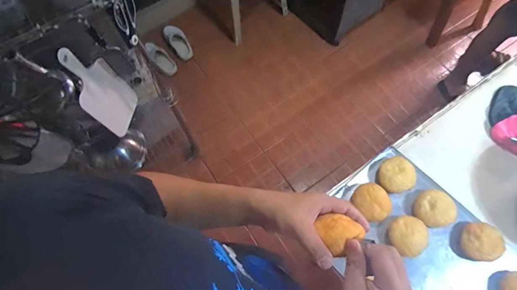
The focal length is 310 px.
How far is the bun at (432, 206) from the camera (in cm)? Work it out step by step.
Edges: (412, 208), (456, 208)
True size ~ 10.2 cm
Size in the image = 456 - 412 = 44 px
Depth = focal length * true size / size in the image = 310 * 10.2 / 44 = 71.9 cm
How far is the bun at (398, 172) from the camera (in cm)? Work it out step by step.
Edges: (376, 175), (416, 175)
True size ~ 9.9 cm
Size in the image = 416 - 376 = 40 px
Depth = focal length * true size / size in the image = 310 * 9.9 / 40 = 76.7 cm
